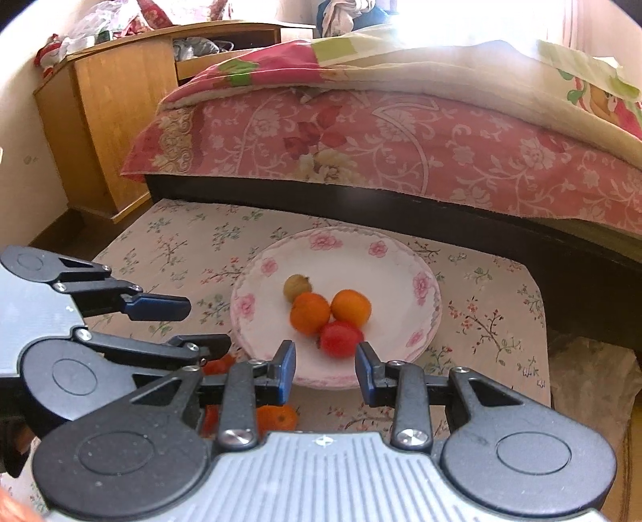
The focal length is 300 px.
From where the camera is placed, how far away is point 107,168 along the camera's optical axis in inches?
25.31

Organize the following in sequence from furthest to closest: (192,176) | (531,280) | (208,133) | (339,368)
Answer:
(192,176)
(208,133)
(531,280)
(339,368)

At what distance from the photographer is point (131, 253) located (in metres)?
0.366

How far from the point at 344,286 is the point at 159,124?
40.5 cm

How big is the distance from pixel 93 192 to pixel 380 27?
3.030 ft

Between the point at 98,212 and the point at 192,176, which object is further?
the point at 98,212

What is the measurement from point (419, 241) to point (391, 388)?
278 millimetres

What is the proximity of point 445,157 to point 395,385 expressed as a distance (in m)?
0.278

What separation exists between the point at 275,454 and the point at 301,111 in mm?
362

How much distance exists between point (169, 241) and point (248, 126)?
0.193m

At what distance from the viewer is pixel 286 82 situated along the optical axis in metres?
0.297

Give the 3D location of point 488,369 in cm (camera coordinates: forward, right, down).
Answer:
(22.3, 14.3, 7.8)

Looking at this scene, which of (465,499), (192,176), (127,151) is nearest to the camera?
(465,499)

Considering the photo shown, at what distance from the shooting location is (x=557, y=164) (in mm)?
234

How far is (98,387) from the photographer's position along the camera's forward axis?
0.259 feet

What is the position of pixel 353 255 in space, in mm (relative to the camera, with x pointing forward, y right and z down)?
(317, 32, -24)

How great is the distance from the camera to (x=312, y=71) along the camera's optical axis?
0.274 m

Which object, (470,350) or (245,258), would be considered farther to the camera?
(245,258)

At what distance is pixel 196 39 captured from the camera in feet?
2.394

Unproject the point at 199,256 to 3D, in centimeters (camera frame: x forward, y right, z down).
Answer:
(35.5, -15.7, -2.8)

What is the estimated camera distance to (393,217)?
348 mm

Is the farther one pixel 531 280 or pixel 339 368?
pixel 531 280

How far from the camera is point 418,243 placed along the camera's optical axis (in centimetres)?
34.5
